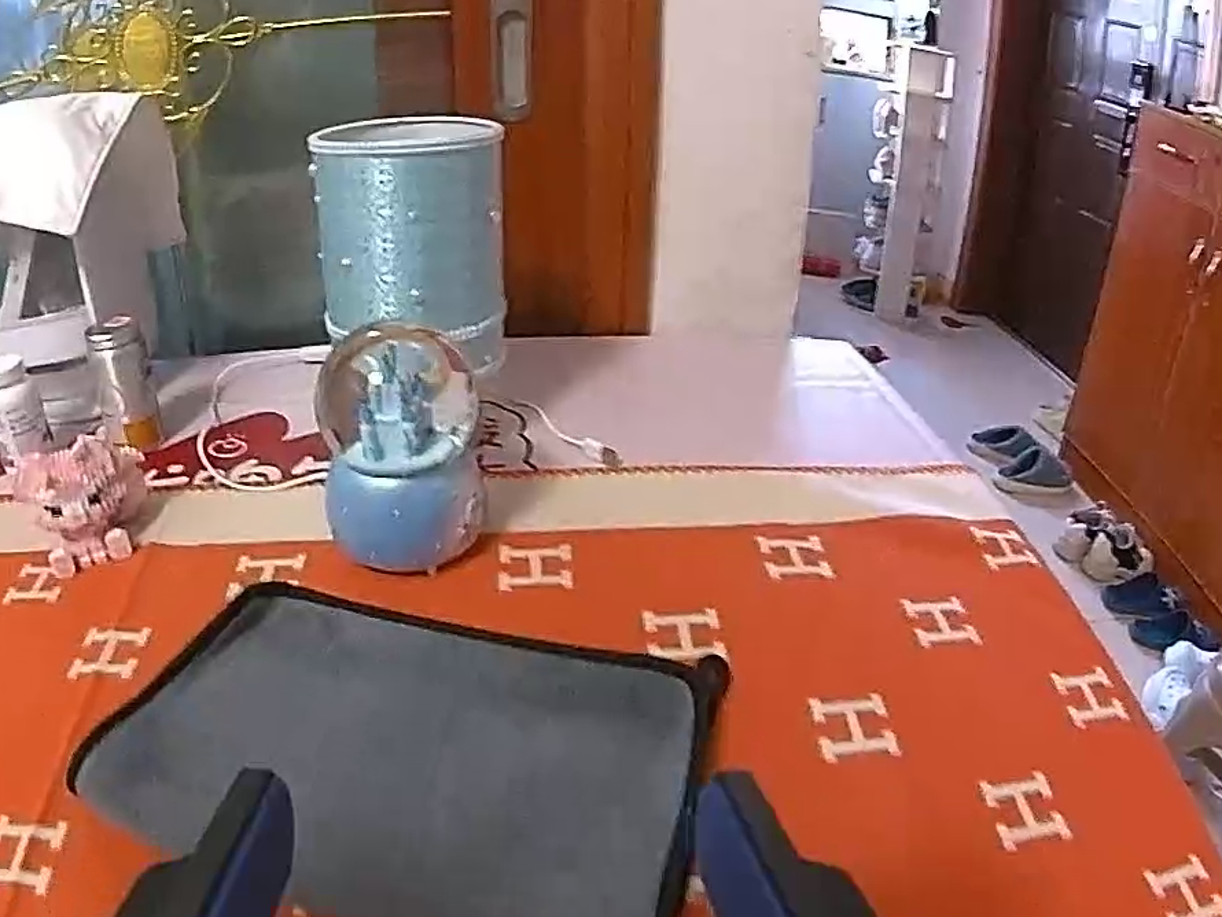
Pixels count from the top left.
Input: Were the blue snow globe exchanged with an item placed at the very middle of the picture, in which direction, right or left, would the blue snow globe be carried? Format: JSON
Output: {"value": "right"}
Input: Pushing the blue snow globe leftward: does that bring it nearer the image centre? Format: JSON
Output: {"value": "no"}
